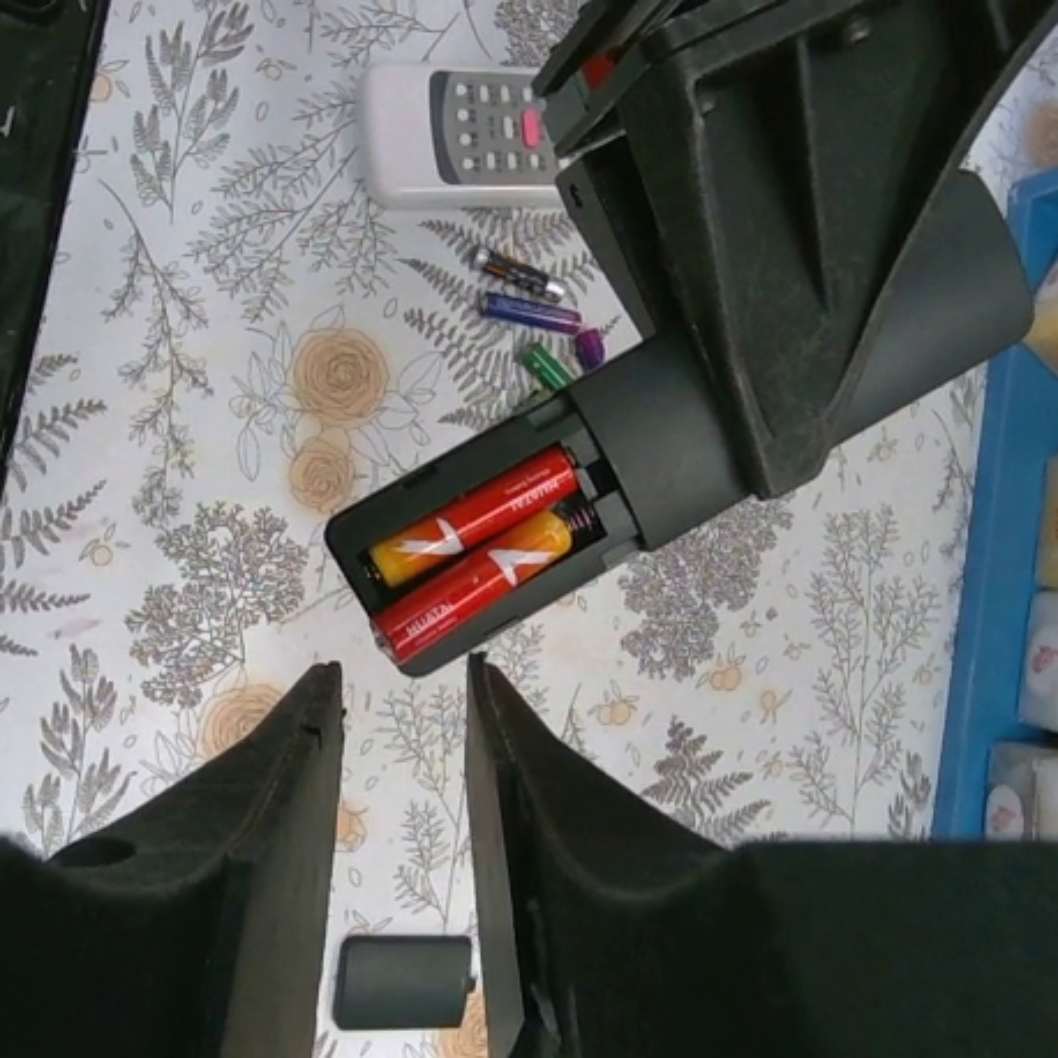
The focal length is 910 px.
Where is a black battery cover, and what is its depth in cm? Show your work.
Position in the image: (405, 980)
Edge pixels: (404, 936), (404, 1029)
Size in pixels = 1029 - 936 = 93 px
Actual size ≈ 3.9 cm
Depth = focal length × actual size / size in pixels = 910 × 3.9 / 93 = 38.2 cm
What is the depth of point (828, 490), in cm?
43.8
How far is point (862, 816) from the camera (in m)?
0.45
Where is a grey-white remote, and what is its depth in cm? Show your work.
Position in the image: (453, 105)
Edge pixels: (459, 68), (459, 209)
Size in pixels = 209 - 68 = 141 px
Actual size ≈ 5.4 cm
Depth = focal length × actual size / size in pixels = 910 × 5.4 / 141 = 34.9 cm
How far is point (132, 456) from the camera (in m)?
0.34
